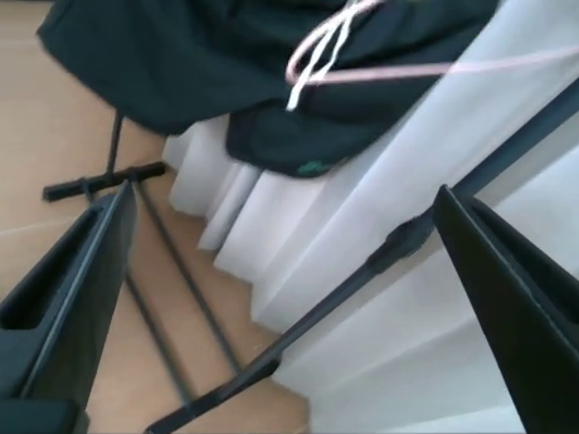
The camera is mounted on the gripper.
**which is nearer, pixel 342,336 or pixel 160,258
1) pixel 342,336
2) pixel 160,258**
1) pixel 342,336

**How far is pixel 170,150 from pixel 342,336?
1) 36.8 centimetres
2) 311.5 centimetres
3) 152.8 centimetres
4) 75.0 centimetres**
4) 75.0 centimetres

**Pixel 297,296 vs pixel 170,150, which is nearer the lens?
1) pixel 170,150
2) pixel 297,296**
2) pixel 297,296

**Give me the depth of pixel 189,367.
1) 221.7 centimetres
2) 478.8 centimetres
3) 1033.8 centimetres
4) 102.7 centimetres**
4) 102.7 centimetres

